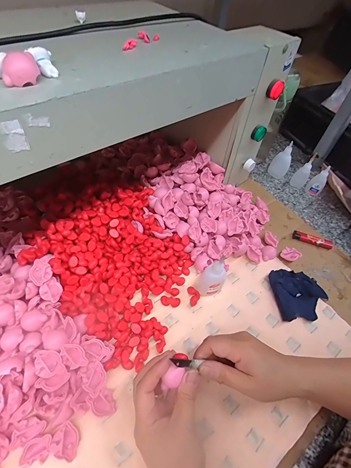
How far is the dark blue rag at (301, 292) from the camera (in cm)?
41.8
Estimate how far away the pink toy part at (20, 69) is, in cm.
21.2
